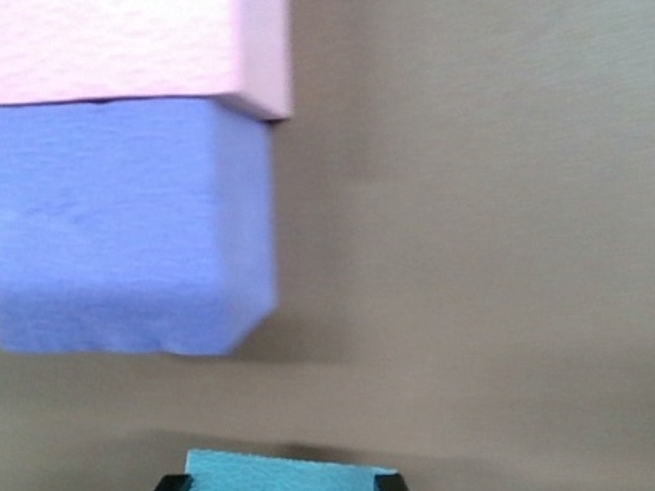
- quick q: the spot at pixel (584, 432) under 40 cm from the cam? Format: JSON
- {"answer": true}
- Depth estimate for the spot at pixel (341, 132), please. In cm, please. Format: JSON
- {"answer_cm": 19.3}
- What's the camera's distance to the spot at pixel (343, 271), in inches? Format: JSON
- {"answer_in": 7.8}
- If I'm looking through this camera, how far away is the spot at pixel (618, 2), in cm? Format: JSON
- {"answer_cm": 18.1}
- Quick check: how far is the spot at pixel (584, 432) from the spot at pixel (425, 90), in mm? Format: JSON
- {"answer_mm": 118}
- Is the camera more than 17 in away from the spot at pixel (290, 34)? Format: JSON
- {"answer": false}
